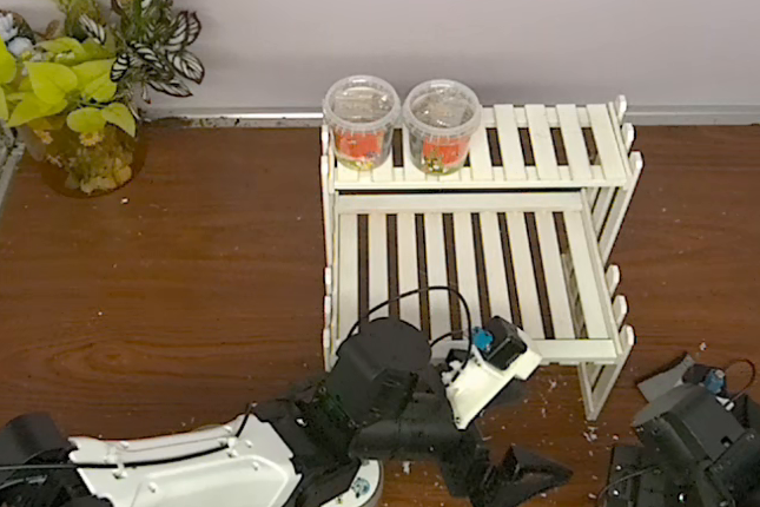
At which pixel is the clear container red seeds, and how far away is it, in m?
(362, 110), 0.768 m
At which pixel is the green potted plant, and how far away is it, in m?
(74, 84), 0.978 m
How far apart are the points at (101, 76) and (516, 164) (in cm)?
48.3
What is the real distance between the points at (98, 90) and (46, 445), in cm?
58.1
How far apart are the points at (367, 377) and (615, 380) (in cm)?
35.5
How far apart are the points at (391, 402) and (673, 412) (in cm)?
20.7
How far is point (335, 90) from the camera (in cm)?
78.2
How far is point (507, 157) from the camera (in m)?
0.814
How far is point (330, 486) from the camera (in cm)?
64.6
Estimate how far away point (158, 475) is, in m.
0.521
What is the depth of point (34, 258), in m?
1.106
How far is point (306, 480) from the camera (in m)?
0.621
